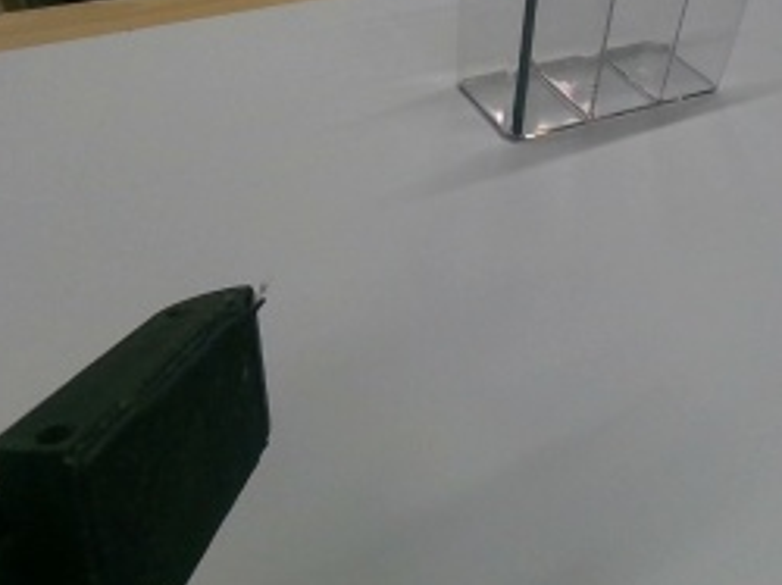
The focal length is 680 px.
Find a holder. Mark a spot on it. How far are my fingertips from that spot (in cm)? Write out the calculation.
Where the fingertips would meet: pixel (560, 314), depth ~ 11.2 cm
Holder: pixel (649, 7), depth ~ 28.8 cm
Forward = object depth - fingertip depth = 28.8 - 11.2 = 17.6 cm
Right of the fingertips ~ 5.5 cm
Down from the fingertips ~ -12.0 cm
Total distance = sqrt(forward**2 + right**2 + down**2) = sqrt(17.6**2 + 5.5**2 + (-12.0)**2) = 22.0 cm
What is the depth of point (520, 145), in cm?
30.4
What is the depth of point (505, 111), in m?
0.297
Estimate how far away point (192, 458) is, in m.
0.074
